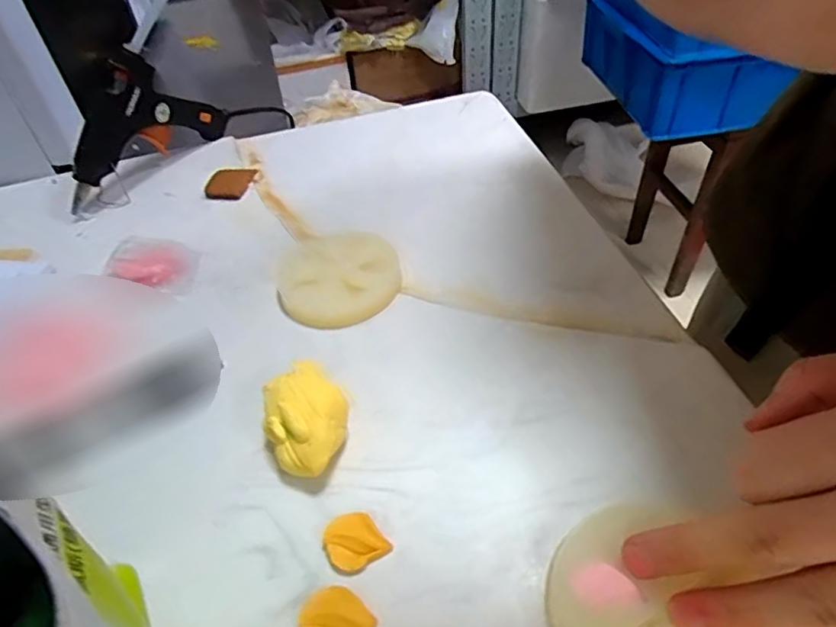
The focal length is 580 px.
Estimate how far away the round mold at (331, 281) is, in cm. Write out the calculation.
Opposite edges: (276, 280), (402, 280)
Physical size ≈ 8.2 cm
Size in pixels = 402 − 276 = 126 px
Distance from the camera = focal length × physical size / size in pixels = 580 × 8.2 / 126 = 37.7 cm
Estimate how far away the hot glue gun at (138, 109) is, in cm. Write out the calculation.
Opposite edges: (73, 197), (226, 115)
Physical size ≈ 13.8 cm
Size in pixels = √((226 − 73)² + (197 − 115)²) = 174 px
Distance from the camera = focal length × physical size / size in pixels = 580 × 13.8 / 174 = 46.0 cm
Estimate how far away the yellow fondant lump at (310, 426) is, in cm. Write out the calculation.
Opposite edges: (305, 359), (305, 478)
Physical size ≈ 5.9 cm
Size in pixels = 478 − 359 = 119 px
Distance from the camera = focal length × physical size / size in pixels = 580 × 5.9 / 119 = 28.8 cm
